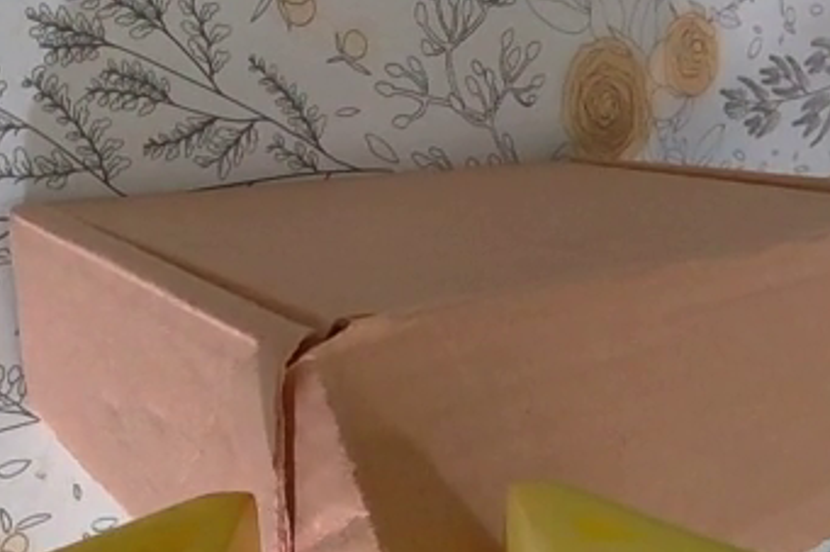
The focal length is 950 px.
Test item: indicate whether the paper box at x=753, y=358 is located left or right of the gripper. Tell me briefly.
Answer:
I'd say right.
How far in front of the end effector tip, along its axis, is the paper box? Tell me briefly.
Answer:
Approx. 37 mm.
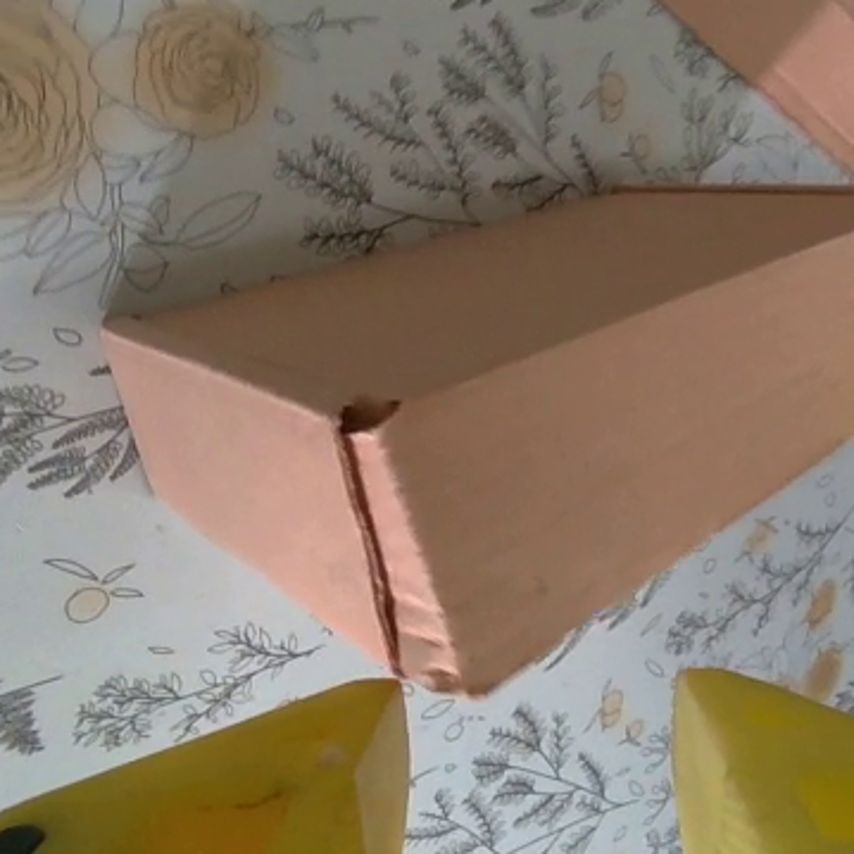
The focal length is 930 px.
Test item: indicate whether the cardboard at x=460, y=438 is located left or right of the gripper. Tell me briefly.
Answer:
I'd say left.
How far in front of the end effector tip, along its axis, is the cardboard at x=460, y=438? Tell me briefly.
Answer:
Approx. 35 mm.
